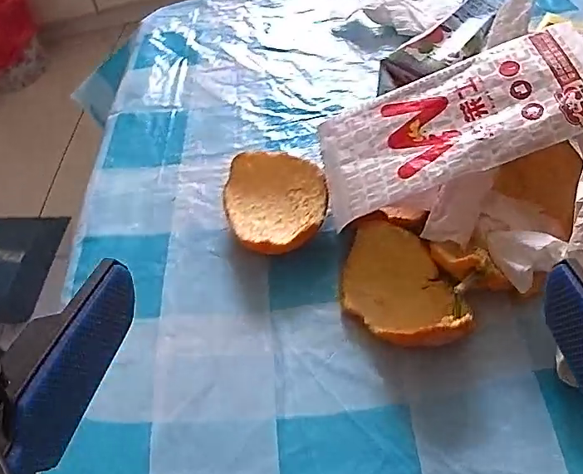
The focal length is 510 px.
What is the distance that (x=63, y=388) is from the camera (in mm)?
85

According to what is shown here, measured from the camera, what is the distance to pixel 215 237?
28.0 cm

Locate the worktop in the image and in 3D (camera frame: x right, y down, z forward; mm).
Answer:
(257, 453), at (-15, 92, 202)

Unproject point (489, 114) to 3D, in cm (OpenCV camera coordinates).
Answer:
(9.2, -5.5, 22.0)

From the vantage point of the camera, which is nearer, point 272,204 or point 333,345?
point 333,345

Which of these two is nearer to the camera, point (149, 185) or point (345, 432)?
point (345, 432)

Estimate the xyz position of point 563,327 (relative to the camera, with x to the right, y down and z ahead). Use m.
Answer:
(0.058, 0.022, 0.100)

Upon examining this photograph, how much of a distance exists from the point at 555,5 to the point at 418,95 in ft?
0.773

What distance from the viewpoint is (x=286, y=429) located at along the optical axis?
0.208 meters

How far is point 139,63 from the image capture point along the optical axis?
397 mm

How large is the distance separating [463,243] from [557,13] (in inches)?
10.65

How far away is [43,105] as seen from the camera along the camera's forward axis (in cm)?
118.3

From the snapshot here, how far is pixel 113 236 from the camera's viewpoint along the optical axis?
11.42 inches

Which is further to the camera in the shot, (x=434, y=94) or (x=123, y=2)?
(x=123, y=2)

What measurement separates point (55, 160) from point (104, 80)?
591 millimetres

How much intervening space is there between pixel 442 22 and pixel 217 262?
190 millimetres

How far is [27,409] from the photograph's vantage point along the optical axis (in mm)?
73

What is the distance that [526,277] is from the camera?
0.658 feet
